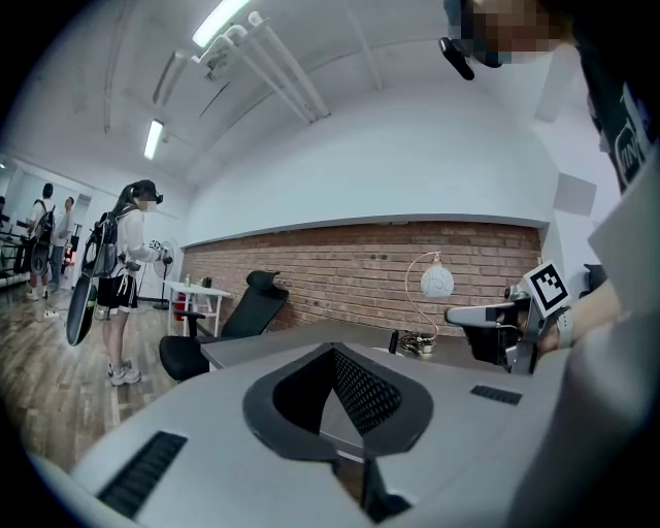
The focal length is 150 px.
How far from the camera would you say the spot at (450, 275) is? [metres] roughly 0.529 metres
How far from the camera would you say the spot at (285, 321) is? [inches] roughly 49.1 inches
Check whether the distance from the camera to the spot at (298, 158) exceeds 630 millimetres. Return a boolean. true
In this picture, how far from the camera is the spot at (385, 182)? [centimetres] roughly 92.9 centimetres
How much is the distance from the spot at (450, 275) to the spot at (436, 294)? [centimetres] roughly 9.4 centimetres
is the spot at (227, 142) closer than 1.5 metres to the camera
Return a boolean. false
